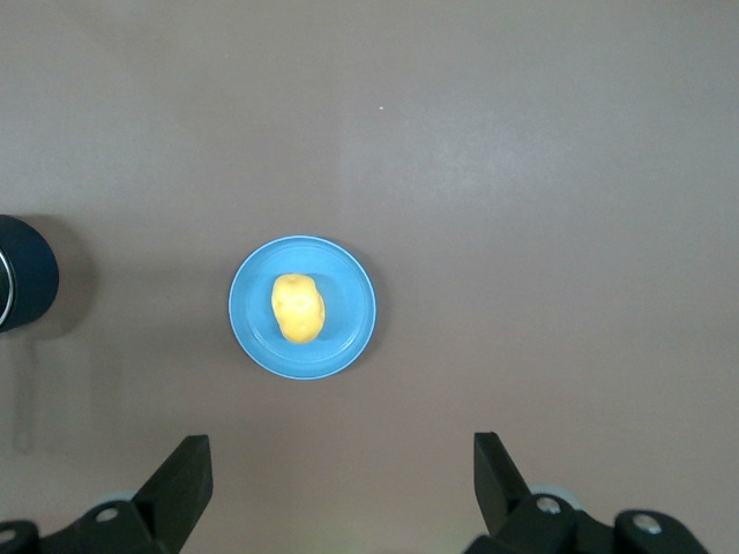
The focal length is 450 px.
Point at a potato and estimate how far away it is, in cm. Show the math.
Location: (298, 308)
Edges: (285, 275), (311, 340)
Size in pixels = sqrt((311 - 285)**2 + (340 - 275)**2) = 70 px
True size ~ 9.1 cm
Depth = focal length * true size / size in pixels = 450 * 9.1 / 70 = 58.5 cm
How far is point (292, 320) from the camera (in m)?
0.56
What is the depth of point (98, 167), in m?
0.60
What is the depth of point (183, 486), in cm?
12.6
